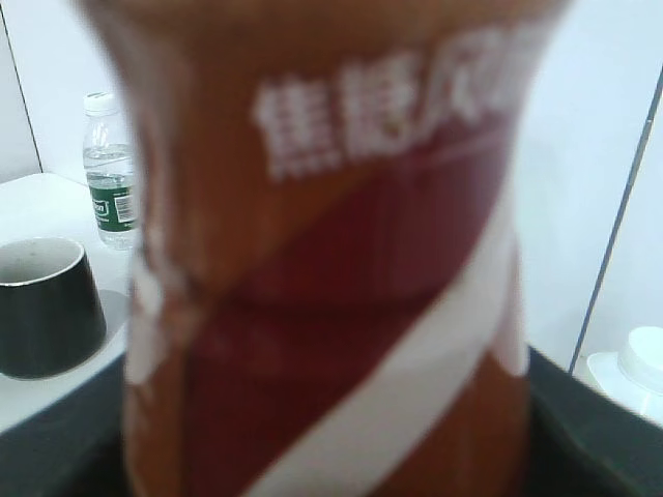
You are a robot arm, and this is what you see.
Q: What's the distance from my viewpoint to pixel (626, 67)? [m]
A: 0.360 metres
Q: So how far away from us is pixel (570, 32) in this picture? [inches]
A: 14.5 inches
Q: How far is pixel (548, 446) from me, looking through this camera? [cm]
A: 6.6 centimetres
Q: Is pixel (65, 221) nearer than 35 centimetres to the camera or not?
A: no
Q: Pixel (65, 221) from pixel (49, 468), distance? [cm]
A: 65.0 centimetres
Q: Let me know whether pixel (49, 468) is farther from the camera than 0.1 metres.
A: no
